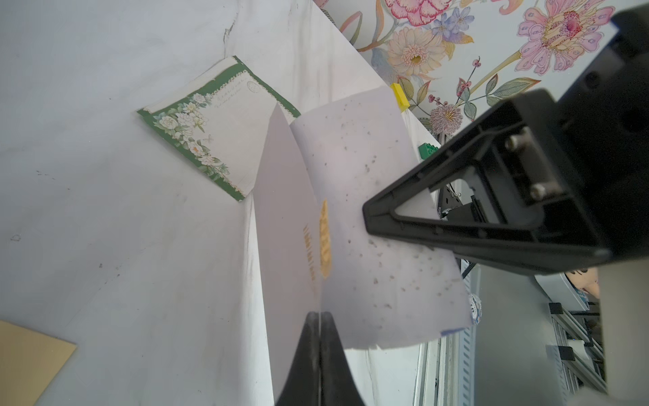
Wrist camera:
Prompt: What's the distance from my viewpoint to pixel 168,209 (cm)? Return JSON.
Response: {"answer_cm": 22.1}

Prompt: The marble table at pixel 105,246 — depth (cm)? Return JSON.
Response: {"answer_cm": 18.7}

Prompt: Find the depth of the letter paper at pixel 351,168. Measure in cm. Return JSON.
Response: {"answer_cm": 11.9}

